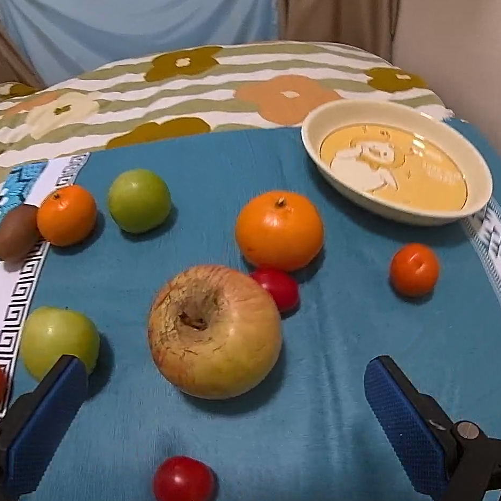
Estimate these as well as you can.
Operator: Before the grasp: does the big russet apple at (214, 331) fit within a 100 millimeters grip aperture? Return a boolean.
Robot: true
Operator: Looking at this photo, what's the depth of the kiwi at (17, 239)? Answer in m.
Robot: The kiwi at (17, 239) sits about 0.255 meters away.
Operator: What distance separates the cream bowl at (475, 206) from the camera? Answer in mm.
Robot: 212 millimeters.
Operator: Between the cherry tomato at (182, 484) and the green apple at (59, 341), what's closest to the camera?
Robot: It looks like the cherry tomato is nearer.
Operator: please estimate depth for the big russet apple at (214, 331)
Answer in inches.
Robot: Estimated at 5.9 inches.
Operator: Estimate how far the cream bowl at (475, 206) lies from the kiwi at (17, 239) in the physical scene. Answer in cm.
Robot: Somewhere around 40.2 centimeters.
